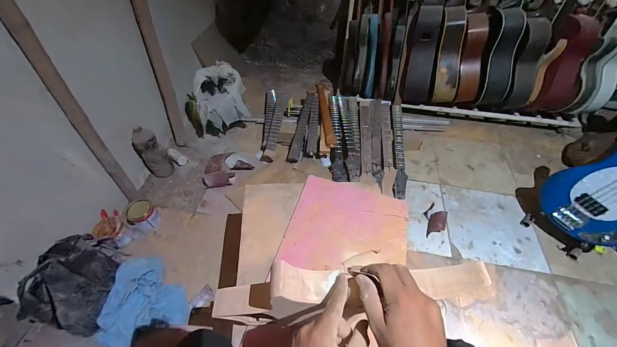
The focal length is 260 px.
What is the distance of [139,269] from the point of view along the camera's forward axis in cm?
99.4

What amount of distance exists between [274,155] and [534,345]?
4.215ft

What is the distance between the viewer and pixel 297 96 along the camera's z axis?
181.1 centimetres

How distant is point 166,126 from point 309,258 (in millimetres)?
1149

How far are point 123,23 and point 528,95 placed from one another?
80.11 inches

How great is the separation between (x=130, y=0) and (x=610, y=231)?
213.8cm

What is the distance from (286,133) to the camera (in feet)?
4.800

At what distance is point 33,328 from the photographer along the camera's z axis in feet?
2.972

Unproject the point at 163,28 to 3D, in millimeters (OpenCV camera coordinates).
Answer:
(-694, -692, 1240)

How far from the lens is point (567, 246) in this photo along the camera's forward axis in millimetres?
1106

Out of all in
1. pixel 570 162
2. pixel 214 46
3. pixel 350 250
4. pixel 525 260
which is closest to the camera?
pixel 350 250

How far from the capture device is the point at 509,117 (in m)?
1.541

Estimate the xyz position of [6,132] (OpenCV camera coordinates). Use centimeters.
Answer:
(-105.4, -14.3, 90.3)

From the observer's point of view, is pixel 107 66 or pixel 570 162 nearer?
pixel 107 66

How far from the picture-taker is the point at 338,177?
4.303 ft

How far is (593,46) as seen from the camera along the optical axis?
1.292m

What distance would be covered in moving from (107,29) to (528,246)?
1.969 m

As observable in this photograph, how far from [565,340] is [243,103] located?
1679mm

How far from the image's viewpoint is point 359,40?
1479 millimetres

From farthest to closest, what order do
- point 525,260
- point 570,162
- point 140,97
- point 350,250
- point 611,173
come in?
point 570,162 > point 140,97 > point 525,260 > point 611,173 > point 350,250

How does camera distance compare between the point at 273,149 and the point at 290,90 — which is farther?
the point at 290,90

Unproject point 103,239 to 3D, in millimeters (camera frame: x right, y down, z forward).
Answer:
(-850, 275, 1076)

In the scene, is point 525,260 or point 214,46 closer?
point 525,260
